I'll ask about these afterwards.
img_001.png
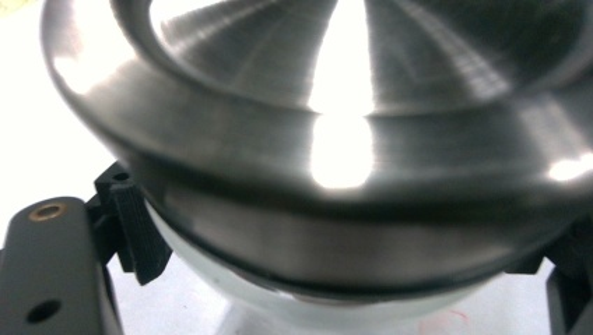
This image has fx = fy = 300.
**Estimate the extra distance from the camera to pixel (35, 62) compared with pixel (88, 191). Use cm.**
5 centimetres

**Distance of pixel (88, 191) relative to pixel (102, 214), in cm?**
13 centimetres

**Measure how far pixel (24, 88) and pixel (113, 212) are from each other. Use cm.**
22 centimetres

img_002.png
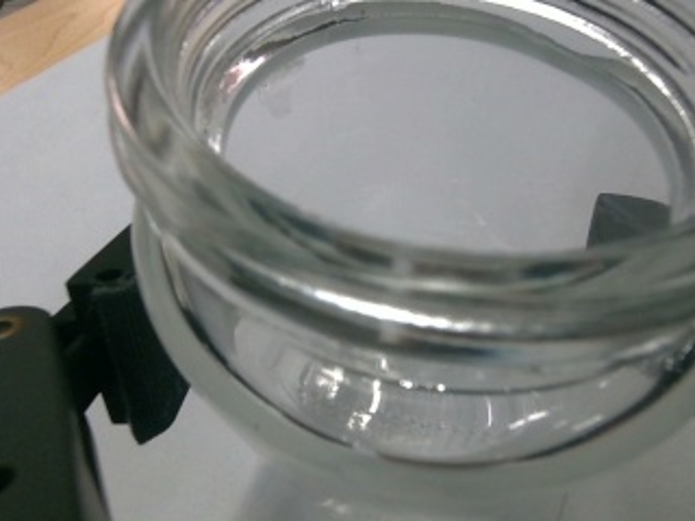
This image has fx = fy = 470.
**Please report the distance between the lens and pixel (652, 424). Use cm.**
7 centimetres

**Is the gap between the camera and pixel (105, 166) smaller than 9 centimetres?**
no

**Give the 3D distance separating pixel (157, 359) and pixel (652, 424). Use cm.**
8 centimetres

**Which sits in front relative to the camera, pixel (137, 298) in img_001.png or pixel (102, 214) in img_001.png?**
pixel (102, 214) in img_001.png

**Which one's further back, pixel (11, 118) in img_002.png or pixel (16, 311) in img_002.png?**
pixel (11, 118) in img_002.png

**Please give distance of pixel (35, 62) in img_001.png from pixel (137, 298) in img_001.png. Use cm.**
21 centimetres

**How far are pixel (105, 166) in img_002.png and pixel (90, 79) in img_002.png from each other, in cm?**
7 centimetres

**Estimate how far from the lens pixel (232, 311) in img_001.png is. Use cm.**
15 centimetres

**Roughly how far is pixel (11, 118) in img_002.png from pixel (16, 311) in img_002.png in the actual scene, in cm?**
21 centimetres

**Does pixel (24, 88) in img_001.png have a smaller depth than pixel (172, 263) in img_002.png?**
no

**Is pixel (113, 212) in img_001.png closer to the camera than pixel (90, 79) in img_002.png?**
yes

